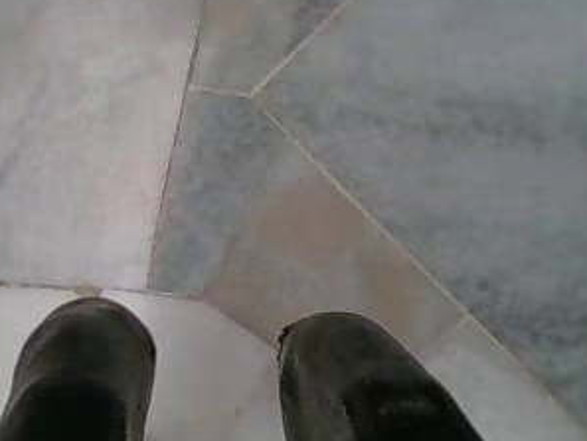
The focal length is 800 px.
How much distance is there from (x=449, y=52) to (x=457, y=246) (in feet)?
0.532

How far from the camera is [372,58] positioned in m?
0.694

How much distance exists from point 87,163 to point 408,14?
11.59 inches

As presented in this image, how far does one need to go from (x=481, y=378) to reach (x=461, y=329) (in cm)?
4.3

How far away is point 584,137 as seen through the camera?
0.716m

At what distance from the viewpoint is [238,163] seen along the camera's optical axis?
66.3 cm

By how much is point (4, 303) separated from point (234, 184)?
21.0 cm

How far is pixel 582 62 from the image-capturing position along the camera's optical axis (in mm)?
726

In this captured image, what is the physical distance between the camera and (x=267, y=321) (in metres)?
0.647

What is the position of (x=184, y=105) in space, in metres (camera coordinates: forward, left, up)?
(0.663, 0.092, 0.094)

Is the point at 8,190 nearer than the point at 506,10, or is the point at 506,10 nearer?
the point at 8,190

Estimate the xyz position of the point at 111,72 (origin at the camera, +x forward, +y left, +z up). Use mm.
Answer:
(658, 152, 122)

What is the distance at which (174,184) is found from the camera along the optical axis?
652 mm

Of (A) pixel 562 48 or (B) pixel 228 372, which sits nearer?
(B) pixel 228 372

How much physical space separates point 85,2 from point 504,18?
13.81 inches

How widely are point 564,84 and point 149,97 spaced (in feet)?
1.139

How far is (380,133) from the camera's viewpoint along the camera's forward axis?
0.686m

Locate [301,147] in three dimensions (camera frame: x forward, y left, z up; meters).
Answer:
(0.673, -0.003, 0.059)

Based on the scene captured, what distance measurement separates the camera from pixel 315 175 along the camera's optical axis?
67.1cm

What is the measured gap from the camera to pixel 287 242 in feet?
2.162
